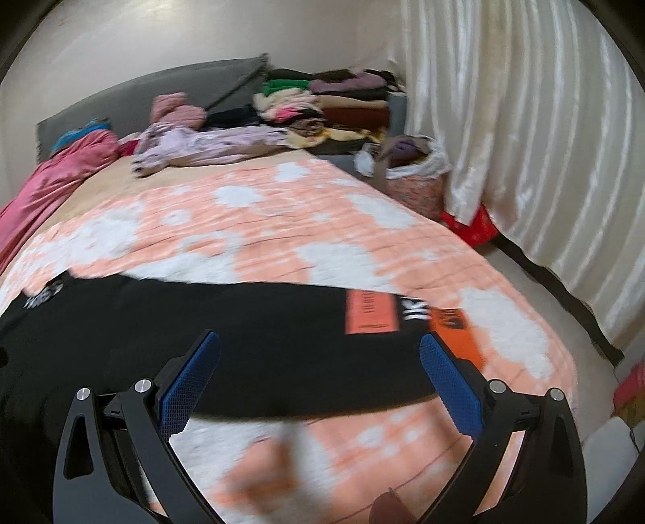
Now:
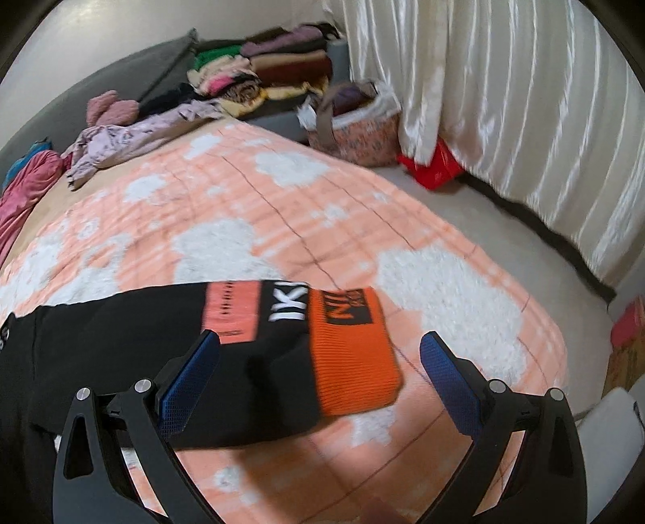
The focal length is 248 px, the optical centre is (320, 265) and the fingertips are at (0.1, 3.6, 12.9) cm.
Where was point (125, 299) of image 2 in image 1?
[257, 289]
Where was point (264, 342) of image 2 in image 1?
[404, 332]
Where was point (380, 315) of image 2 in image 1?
[468, 326]
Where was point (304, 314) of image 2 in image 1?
[428, 317]
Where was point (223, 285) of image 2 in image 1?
[362, 293]
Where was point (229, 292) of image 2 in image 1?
[368, 298]
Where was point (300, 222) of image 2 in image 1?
[408, 258]
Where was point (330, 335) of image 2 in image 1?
[443, 332]
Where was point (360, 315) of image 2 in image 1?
[458, 324]
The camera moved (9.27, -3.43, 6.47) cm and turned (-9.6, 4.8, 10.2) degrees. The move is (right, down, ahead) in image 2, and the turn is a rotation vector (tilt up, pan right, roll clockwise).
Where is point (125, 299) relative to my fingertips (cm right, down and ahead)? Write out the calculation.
In image 1: (257, 289)
Lens distortion: too large to triangulate
Depth ≈ 15.8 cm
Right of the camera ≈ -16.3 cm
Down from the camera ≈ 2.8 cm
From the fingertips = (right, down, depth) − fingertips = (-16.3, 2.8, 15.8) − (0.1, 3.6, 12.9) = (-16.4, -0.8, 2.9) cm
Would closing now pinch that exact spot? no
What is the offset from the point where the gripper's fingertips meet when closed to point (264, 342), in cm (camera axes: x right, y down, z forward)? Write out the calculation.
In image 1: (404, 332)
Lens distortion: too large to triangulate
Depth ≈ 13.9 cm
Right of the camera ≈ -3.3 cm
Down from the camera ≈ 4.5 cm
From the fingertips = (right, down, depth) − fingertips = (-3.3, 4.5, 13.9) − (0.1, 3.6, 12.9) = (-3.4, 0.9, 1.0) cm
Would closing now pinch that exact spot? maybe
